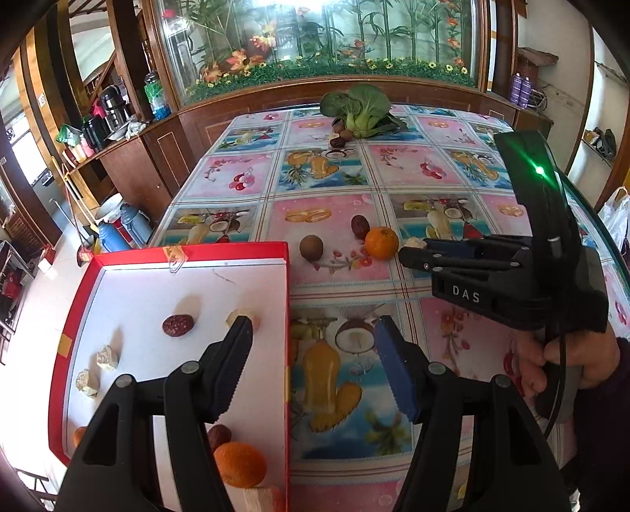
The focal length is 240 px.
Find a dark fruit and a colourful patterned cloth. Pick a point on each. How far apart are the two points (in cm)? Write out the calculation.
Dark fruit: pixel (311, 246), depth ≈ 21.7 cm
Colourful patterned cloth: pixel (272, 180), depth ≈ 32.2 cm
Offset across the image ≈ 11.2 cm
Depth offset = 32.2 - 21.7 = 10.5 cm
Total distance = √(offset across the image² + depth offset²) = √(11.2² + 10.5²) = 15.4 cm
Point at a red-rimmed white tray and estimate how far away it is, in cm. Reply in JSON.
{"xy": [128, 292], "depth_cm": 20.5}
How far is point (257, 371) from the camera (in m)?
0.16
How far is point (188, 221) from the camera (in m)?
0.28
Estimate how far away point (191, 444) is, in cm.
4.2
